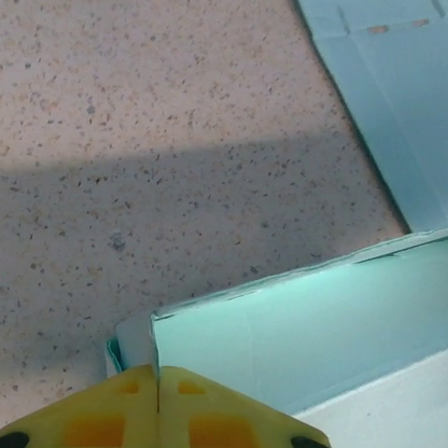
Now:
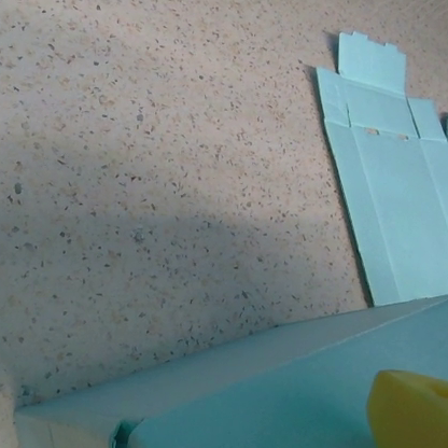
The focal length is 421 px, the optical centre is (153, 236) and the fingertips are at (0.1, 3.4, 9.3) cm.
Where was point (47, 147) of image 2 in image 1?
out of view
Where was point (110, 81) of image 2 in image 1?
[48, 80]
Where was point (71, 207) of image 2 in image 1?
[36, 234]
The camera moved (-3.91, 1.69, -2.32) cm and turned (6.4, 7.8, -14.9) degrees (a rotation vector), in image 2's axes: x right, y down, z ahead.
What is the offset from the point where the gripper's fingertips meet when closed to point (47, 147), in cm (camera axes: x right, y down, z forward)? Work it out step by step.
In image 1: out of view, so can't triangulate
Estimated depth ≈ 20.9 cm
Right of the camera = (x − centre x) × depth ÷ focal length = (47 − 153) × 20.9 ÷ 421 = -5.3 cm
Down from the camera = (y − centre y) × depth ÷ focal length = (147 − 236) × 20.9 ÷ 421 = -4.4 cm
Offset = (right, down, depth) − fingertips = (-5.3, -4.4, 20.9) − (0.1, 3.4, 9.3) = (-5.4, -7.8, 11.6) cm
Would closing now pinch that exact spot? no
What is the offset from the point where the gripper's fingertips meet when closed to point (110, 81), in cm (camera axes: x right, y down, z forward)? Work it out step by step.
In image 1: (48, 80)
Lens distortion: small
With the camera's turn undone = (48, 80) rotated by (-6.4, -7.8, 14.9) degrees = (29, 98)
Shift in x = 29 − 110 = -81 px
Pixels from centre = 29 − 153 = -124 px
Depth = (focal length × move right − pixels from centre × move ahead) ÷ shift = (421 × (-3.91) − (-124) × (-2.32)) ÷ (-81) = (-1646.11 − 287.68) ÷ (-81) = -1933.79 ÷ (-81) = 23.9 cm
Right of the camera = (x − centre x) × depth ÷ focal length = (110 − 153) × 23.9 ÷ 421 = -2.4 cm
Down from the camera = (y − centre y) × depth ÷ focal length = (81 − 236) × 23.9 ÷ 421 = -8.8 cm
Offset = (right, down, depth) − fingertips = (-2.4, -8.8, 23.9) − (0.1, 3.4, 9.3) = (-2.5, -12.2, 14.6) cm
Would closing now pinch that exact spot? no
